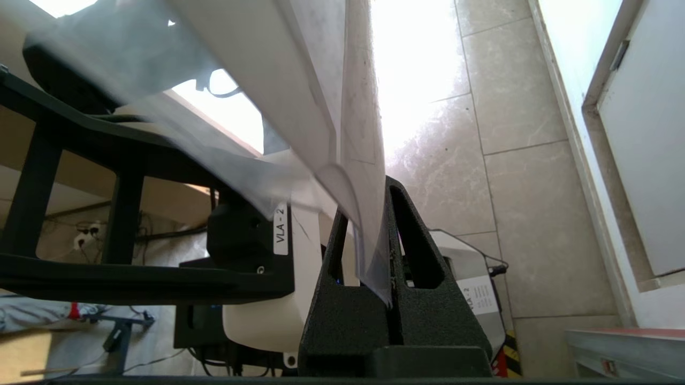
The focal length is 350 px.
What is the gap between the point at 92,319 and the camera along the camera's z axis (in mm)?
1661

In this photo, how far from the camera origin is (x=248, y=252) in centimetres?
22.4

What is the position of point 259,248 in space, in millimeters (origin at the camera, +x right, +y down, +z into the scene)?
(-52, 37, 221)

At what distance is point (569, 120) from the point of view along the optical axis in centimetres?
116.1

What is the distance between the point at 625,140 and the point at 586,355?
21.11 inches

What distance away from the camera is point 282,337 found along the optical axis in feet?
0.741

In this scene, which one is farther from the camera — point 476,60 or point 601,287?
point 476,60

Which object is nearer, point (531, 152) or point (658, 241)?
point (658, 241)

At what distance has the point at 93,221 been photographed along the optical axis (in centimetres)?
199.0

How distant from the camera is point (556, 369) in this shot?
3.292 feet

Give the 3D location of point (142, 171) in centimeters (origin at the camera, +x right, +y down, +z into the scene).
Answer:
(-12.3, -1.2, 21.4)

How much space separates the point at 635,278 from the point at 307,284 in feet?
3.299

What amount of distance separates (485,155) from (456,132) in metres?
0.149

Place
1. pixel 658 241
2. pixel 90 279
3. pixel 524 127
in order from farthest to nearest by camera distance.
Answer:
pixel 524 127
pixel 658 241
pixel 90 279

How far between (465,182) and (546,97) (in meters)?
0.428

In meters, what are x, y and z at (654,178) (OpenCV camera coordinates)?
(0.686, -0.026, 0.755)

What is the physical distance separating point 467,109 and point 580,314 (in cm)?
81.4

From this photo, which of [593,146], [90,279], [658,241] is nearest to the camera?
[90,279]

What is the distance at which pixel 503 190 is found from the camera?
1.232m

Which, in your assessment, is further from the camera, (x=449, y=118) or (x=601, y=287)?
(x=449, y=118)

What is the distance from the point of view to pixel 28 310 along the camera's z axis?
1467mm

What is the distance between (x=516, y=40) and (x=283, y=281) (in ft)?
5.056

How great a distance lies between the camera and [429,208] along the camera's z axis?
1322mm
